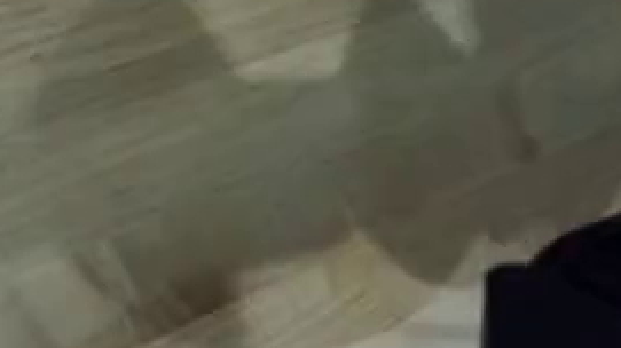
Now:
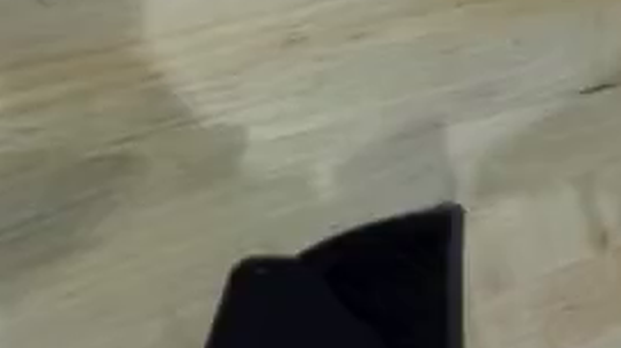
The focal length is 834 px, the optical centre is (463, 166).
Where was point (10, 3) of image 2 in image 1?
out of view
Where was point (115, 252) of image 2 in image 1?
out of view
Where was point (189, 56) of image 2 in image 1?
out of view
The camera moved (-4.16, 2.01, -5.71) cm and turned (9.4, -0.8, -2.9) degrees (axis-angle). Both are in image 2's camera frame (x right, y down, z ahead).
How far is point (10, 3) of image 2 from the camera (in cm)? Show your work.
In image 1: out of view, so can't triangulate
Depth by eye ≈ 31.9 cm
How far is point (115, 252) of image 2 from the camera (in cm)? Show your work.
In image 1: out of view, so can't triangulate
Depth by eye ≈ 34.0 cm
